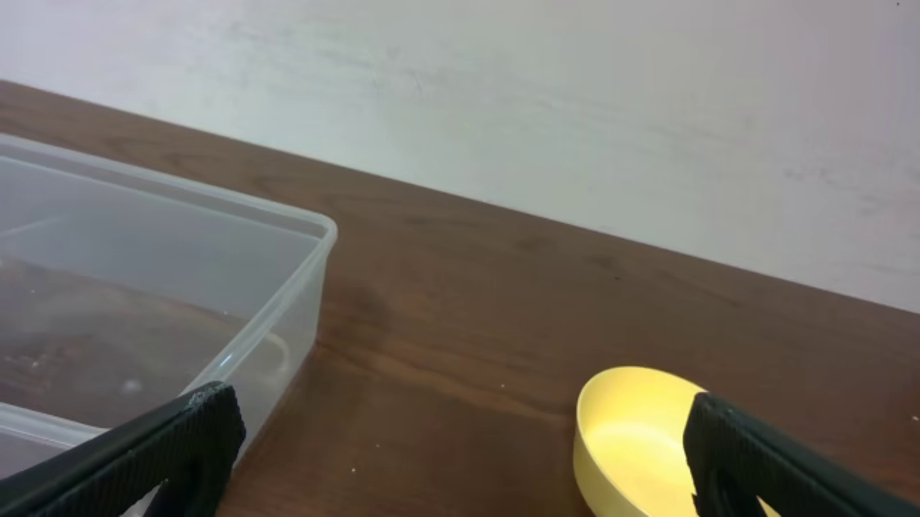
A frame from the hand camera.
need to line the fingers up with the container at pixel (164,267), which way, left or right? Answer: left
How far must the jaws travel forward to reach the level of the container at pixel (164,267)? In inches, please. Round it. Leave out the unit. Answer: 9
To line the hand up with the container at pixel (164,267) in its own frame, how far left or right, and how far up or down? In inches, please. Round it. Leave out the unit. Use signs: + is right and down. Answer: [-8, 3]
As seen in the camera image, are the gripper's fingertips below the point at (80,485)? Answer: no
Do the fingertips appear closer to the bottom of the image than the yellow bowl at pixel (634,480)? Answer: no
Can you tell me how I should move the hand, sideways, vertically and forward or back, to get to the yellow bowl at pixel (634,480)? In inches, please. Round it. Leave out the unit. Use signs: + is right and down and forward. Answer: [4, 7, 5]
